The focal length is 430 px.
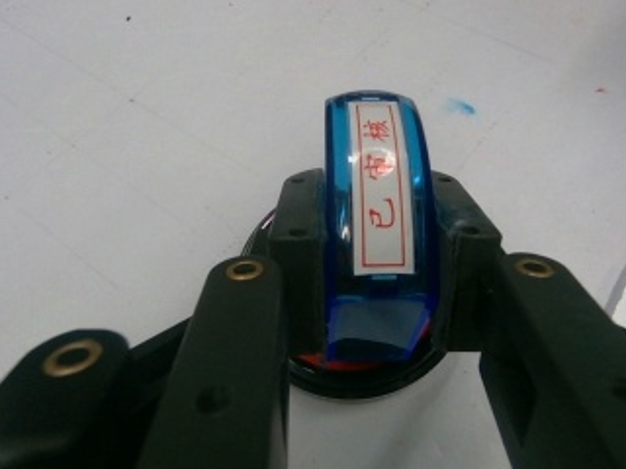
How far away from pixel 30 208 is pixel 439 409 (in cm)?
15.7

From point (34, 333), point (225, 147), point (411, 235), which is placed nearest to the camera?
point (411, 235)

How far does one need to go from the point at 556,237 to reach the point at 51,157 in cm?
19.1

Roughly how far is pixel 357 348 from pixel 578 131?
13.0cm

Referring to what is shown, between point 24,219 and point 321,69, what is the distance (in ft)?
0.423

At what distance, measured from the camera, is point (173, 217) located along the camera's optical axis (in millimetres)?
156

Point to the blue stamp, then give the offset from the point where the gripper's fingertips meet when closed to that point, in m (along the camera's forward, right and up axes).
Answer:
(380, 221), offset (-0.021, 0.000, -0.002)

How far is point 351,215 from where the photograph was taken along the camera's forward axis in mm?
87

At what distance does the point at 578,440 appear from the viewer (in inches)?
1.88

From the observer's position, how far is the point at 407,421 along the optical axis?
0.117m

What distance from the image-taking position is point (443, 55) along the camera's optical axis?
0.604ft

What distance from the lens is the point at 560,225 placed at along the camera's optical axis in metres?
0.141

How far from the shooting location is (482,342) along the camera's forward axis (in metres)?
0.083

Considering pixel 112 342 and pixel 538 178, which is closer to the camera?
pixel 112 342

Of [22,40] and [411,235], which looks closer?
[411,235]

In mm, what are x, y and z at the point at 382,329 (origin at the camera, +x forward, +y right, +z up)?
(94, 16, -21)

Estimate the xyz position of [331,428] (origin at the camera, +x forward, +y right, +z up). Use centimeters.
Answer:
(11.8, 0.5, -5.5)

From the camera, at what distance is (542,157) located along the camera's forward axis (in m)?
0.155
